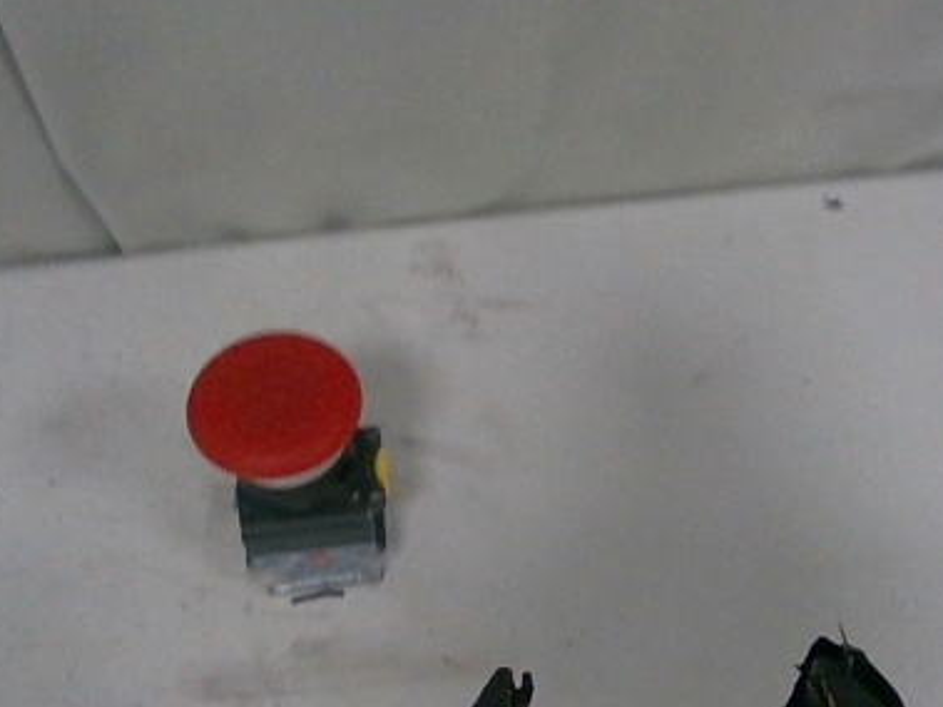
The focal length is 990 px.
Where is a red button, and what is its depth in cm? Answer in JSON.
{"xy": [277, 404], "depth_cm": 22.0}
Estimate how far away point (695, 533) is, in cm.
29.4
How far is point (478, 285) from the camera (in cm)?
33.6
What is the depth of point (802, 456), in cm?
30.9
